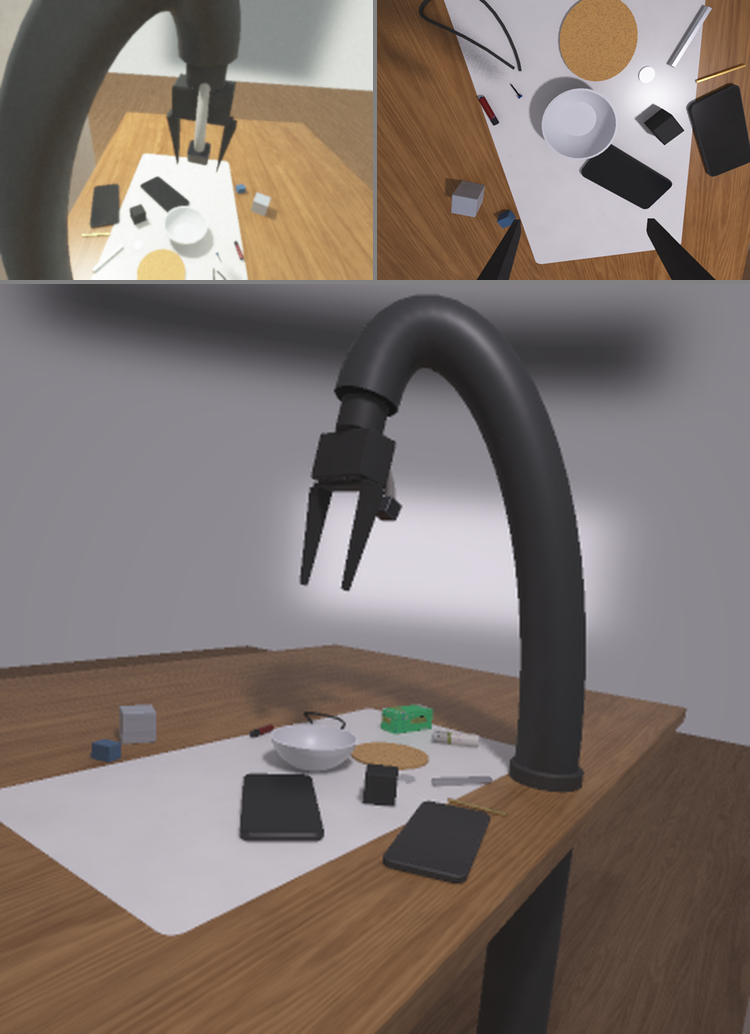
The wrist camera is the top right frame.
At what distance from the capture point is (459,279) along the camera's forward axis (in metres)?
0.487

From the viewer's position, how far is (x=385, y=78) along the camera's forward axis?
294mm

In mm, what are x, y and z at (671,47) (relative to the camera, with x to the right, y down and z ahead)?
(146, -125, 280)

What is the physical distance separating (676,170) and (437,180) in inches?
16.64

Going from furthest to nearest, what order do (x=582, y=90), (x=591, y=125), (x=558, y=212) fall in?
(x=558, y=212), (x=591, y=125), (x=582, y=90)

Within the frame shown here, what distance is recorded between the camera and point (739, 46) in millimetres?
281

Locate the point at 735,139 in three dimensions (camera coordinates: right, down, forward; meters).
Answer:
(0.276, -0.001, 0.331)

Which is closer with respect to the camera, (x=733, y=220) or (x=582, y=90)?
(x=582, y=90)

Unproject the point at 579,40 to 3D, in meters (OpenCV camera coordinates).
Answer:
(0.021, -0.131, 0.272)

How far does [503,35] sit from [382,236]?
0.471 m

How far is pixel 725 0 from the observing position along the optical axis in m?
0.259

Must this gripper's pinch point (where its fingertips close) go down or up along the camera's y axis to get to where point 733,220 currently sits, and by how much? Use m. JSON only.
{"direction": "down", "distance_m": 0.112}

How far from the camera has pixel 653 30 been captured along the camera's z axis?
0.271 metres

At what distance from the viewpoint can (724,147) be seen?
33.7 centimetres

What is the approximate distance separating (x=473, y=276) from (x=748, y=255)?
2197mm

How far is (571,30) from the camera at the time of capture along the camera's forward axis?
26.7 centimetres

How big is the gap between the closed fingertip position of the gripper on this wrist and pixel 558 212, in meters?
0.294

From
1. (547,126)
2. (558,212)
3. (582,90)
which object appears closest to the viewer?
(582,90)

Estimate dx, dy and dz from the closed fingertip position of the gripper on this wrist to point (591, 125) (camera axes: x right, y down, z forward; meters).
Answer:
(0.032, -0.074, 0.198)

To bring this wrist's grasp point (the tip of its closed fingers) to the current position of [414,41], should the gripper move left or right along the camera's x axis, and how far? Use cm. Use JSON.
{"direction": "left", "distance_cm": 21.0}

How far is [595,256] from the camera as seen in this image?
18.05 inches

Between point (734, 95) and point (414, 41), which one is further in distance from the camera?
point (734, 95)

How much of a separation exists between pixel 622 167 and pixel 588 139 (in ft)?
0.268

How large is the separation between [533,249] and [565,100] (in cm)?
33.5

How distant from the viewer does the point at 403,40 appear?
0.896 ft

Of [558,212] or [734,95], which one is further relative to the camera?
[558,212]

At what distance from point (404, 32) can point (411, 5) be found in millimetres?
35
